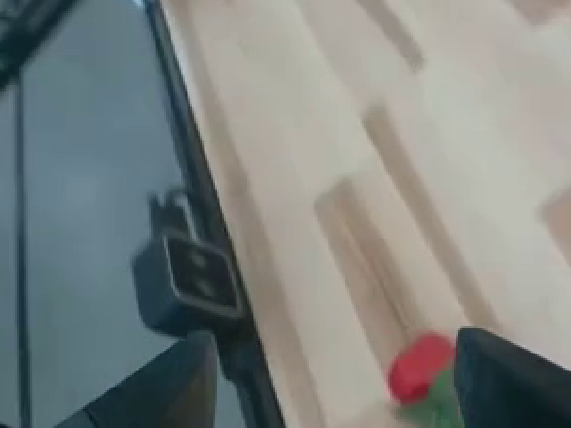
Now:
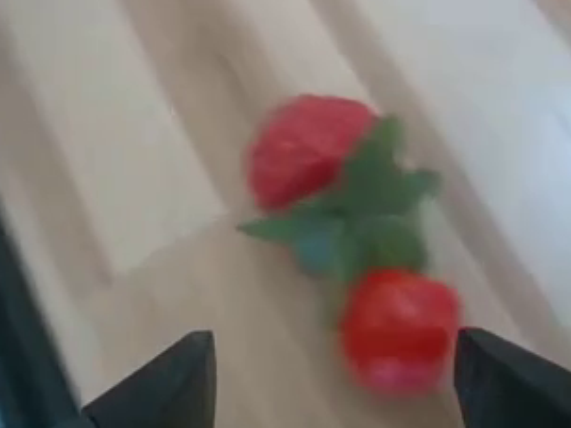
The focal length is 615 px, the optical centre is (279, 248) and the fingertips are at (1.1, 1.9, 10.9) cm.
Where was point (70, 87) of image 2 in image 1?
[310, 315]
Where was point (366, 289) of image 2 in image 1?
out of view
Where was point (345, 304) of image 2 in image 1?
out of view
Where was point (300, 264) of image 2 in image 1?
out of view
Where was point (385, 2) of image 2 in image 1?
[482, 265]
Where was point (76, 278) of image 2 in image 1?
out of view
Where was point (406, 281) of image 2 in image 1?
out of view
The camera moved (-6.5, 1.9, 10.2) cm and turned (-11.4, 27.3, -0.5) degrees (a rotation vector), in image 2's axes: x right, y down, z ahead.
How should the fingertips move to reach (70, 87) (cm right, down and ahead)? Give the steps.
Same point in image 1: (310, 315)
Lens distortion: small
With the camera's turn undone = (310, 315) rotated by (11.4, -27.3, 0.5) degrees = (-1, 189)
Parallax in y = 189 − 87 = 102 px
Pixels from centre = 189 − 248 = -59 px
Depth = (focal length × move down − pixels from centre × move ahead) ÷ parallax = (615 × 1.9 − (-59) × 10.2) ÷ 102 = (1168.5 − (-601.8)) ÷ 102 = 1770.3 ÷ 102 = 17.4 cm
Right of the camera = (x − centre x) × depth ÷ focal length = (70 − 279) × 17.4 ÷ 615 = -5.9 cm
Down from the camera = (y − centre y) × depth ÷ focal length = (87 − 248) × 17.4 ÷ 615 = -4.6 cm
Offset = (right, down, depth) − fingertips = (-5.9, -4.6, 17.4) − (1.1, 1.9, 10.9) = (-7.0, -6.5, 6.5) cm
Between the fingers? no
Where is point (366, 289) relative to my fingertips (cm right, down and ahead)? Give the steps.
Same point in image 1: out of view, so can't triangulate
Estimated depth ≈ 11.8 cm
Right of the camera = (x − centre x) × depth ÷ focal length = (366 − 279) × 11.8 ÷ 615 = 1.7 cm
Down from the camera = (y − centre y) × depth ÷ focal length = (289 − 248) × 11.8 ÷ 615 = 0.8 cm
Offset = (right, down, depth) − fingertips = (1.7, 0.8, 11.8) − (1.1, 1.9, 10.9) = (0.6, -1.1, 0.9) cm
Between the fingers? maybe
